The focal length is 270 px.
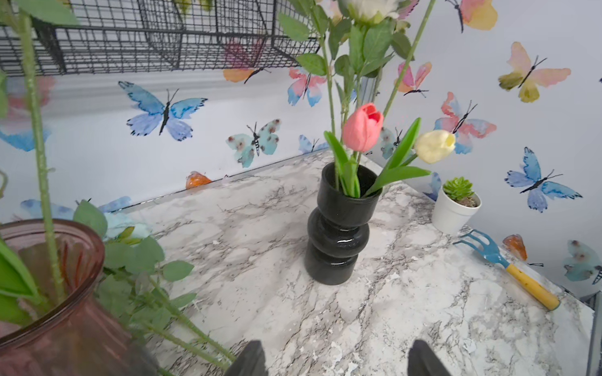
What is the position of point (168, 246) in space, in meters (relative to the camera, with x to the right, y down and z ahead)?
(-0.220, 0.095, 0.487)

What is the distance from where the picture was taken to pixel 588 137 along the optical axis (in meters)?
0.48

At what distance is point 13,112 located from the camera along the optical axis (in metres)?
0.42

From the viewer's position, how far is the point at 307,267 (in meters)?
0.47

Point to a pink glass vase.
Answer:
(66,349)

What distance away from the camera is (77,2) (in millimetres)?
390

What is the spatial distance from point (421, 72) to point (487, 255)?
0.47 m

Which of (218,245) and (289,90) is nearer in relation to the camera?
(218,245)

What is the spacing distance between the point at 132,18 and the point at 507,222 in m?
0.85

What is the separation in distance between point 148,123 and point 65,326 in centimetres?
39.4

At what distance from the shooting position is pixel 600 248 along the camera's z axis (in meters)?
0.50

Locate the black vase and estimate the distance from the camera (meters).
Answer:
[336, 235], 0.406 meters

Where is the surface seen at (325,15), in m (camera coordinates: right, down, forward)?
(0.036, -0.220, 0.378)

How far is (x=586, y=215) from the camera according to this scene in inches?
20.12

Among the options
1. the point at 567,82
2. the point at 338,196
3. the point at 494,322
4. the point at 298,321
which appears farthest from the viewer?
the point at 567,82

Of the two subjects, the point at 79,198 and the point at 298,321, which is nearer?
the point at 298,321

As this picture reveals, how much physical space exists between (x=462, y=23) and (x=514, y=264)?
1.740ft

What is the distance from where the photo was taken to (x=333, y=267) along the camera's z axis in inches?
17.12

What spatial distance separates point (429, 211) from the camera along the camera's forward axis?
66.3cm
